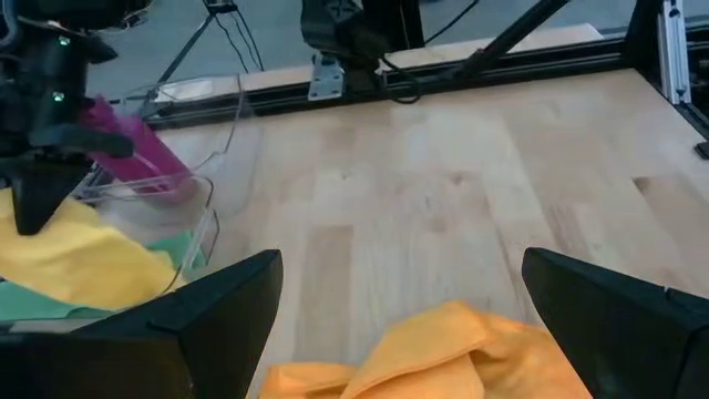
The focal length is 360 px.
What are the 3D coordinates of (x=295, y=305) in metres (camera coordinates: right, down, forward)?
(-0.064, 0.104, 0.367)

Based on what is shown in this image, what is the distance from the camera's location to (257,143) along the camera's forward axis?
1.820 ft

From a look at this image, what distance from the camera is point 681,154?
40.3 centimetres

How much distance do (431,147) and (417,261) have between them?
0.572 ft

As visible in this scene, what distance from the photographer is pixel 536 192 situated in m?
0.405

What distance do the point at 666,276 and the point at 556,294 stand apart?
0.330m

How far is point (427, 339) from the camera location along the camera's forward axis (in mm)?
292

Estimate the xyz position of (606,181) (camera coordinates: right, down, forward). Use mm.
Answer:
(279, -25, 398)

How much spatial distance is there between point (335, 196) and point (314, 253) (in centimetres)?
8.5

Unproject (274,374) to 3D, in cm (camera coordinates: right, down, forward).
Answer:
(-7.2, 14.7, 30.8)

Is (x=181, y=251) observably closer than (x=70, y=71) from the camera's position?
No

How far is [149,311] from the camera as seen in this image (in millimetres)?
65

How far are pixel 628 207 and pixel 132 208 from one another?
2.024ft

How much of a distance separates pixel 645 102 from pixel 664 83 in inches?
1.28

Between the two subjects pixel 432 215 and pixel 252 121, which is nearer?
pixel 432 215

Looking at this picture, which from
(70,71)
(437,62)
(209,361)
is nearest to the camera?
(209,361)

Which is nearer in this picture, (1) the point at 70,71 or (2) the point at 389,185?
(1) the point at 70,71

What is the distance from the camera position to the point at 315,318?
1.164 ft

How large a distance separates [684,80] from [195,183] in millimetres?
657

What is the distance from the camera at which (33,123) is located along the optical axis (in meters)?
0.274

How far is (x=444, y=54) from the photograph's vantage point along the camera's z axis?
593mm

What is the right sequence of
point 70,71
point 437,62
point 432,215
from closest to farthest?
point 70,71 < point 432,215 < point 437,62

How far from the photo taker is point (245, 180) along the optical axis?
50.5 cm
